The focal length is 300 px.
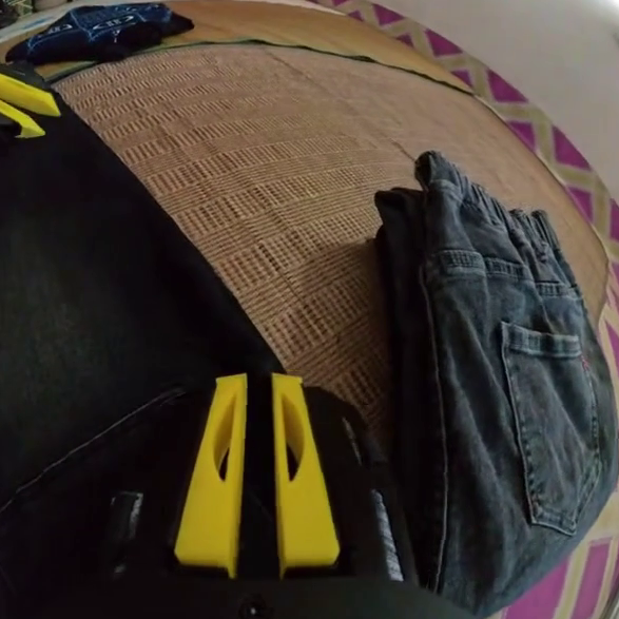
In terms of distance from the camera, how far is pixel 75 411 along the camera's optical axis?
0.155 m

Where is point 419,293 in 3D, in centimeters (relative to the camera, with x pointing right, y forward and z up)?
(9.3, 25.2, 1.6)

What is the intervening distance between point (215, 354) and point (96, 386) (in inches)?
3.59

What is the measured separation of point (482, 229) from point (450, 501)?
23.6 centimetres

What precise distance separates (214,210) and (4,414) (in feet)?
0.876

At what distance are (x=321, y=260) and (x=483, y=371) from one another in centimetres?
18.4

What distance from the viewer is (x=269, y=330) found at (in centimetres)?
25.3

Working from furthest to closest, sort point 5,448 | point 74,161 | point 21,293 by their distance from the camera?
point 74,161
point 21,293
point 5,448

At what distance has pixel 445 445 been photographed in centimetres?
19.1

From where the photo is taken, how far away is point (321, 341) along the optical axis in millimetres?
268

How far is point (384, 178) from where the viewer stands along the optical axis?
1.441 feet

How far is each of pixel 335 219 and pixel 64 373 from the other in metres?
0.312

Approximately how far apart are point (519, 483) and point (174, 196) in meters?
0.414

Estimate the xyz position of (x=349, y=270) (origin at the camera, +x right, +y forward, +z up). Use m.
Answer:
(0.042, 0.320, 0.042)

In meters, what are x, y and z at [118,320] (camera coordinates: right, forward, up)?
(-0.144, 0.200, -0.002)

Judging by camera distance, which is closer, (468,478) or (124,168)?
(468,478)

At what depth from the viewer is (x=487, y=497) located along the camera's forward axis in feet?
0.563

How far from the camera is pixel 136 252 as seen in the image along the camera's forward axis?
0.765 feet

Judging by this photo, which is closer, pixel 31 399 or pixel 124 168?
pixel 31 399

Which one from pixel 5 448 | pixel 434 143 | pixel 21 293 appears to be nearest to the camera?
pixel 5 448

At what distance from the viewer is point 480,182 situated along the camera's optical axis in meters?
0.613

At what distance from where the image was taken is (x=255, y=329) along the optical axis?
0.755 ft

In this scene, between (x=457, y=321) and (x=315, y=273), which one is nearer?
(x=457, y=321)
